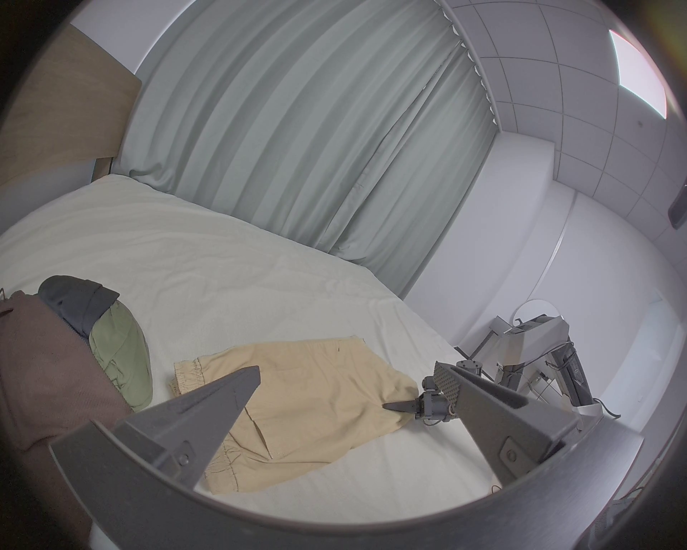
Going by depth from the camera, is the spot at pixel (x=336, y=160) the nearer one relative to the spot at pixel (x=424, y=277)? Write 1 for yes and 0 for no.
1
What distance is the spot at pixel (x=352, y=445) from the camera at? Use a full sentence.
The camera sees the spot at pixel (x=352, y=445) at a depth of 23.0 cm.
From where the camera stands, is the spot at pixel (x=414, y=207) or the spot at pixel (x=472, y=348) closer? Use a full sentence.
Comparing the spot at pixel (x=414, y=207) with the spot at pixel (x=472, y=348), the nearer to the camera is the spot at pixel (x=414, y=207).
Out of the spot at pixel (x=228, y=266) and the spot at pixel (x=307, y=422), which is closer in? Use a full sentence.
Checking the spot at pixel (x=228, y=266) against the spot at pixel (x=307, y=422), the one with less depth is the spot at pixel (x=307, y=422).
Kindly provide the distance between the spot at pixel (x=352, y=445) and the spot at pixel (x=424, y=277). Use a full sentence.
In the real scene, the spot at pixel (x=352, y=445) and the spot at pixel (x=424, y=277) are separated by 214.6 cm, point to point.
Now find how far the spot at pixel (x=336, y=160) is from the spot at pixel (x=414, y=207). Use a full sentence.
The distance separating the spot at pixel (x=414, y=207) and the spot at pixel (x=336, y=160) is roughly 88.7 cm.
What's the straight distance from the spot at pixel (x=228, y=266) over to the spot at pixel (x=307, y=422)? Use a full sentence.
From the spot at pixel (x=228, y=266) to the spot at pixel (x=307, y=422) it is 48.0 cm.
